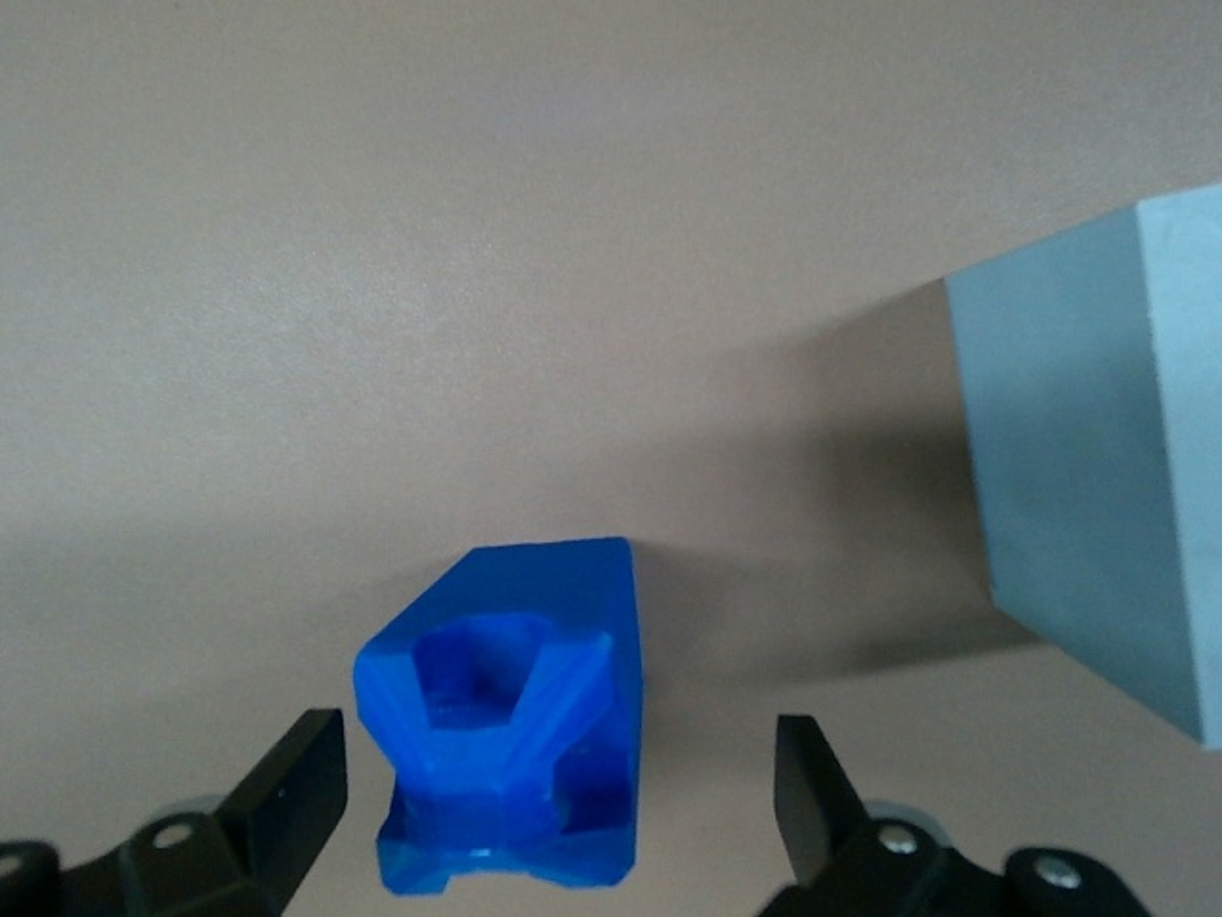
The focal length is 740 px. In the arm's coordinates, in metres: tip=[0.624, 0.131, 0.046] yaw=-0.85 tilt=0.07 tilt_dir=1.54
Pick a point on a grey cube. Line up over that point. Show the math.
Grey cube: at (1108, 480)
Going straight down, the gripper lands at: (573, 712)
Gap right in the picture ≈ 0.103 m
Gap up in the picture ≈ 0.048 m
Picture right, in the arm's axes = (cos(yaw), sin(yaw)) = (cos(-0.85), sin(-0.85)) = (0.660, -0.751)
Picture up, in the arm's axes = (-sin(yaw), cos(yaw)) = (0.751, 0.660)
Move = gap right × picture right + gap up × picture up = 0.103 × (0.660, -0.751) + 0.048 × (0.751, 0.660) = (0.104, -0.046) m
Goal = tip + move = (0.624, 0.131) + (0.104, -0.046) = (0.728, 0.085) m
Length of the move = √(0.104² + (-0.046)²) = 0.114 m
Lined up already (within 0.02 m)? 0.114 ≥ 0.02, so no
